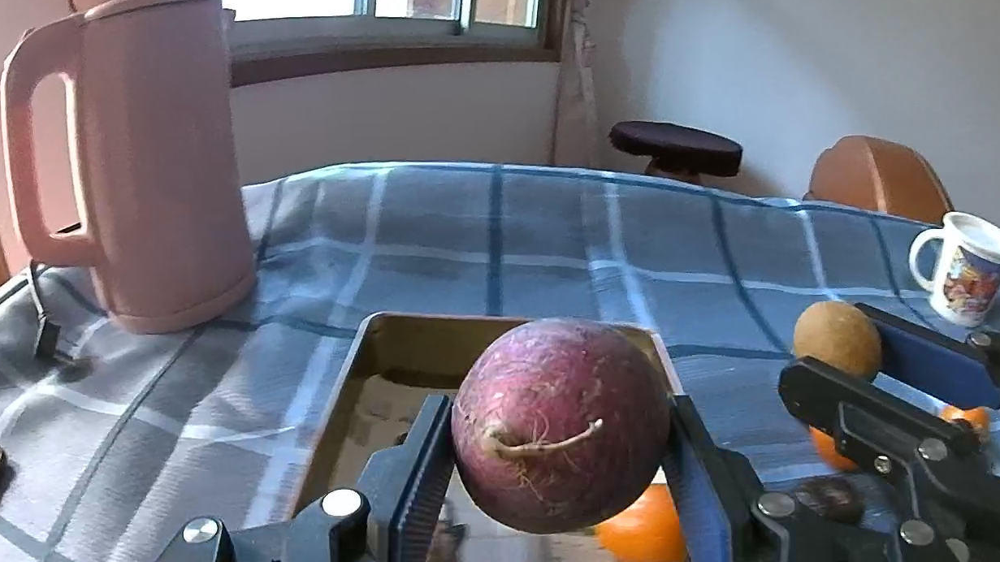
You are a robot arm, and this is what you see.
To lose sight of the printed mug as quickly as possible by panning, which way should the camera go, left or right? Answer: Left
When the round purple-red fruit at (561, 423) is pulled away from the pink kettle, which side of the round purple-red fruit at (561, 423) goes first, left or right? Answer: Right
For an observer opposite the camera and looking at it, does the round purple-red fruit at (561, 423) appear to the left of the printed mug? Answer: No
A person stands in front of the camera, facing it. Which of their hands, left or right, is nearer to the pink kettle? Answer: Right
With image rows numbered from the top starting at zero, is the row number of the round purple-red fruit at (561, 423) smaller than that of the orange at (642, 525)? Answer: Yes
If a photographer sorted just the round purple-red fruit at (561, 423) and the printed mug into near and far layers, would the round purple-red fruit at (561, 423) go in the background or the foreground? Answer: The foreground
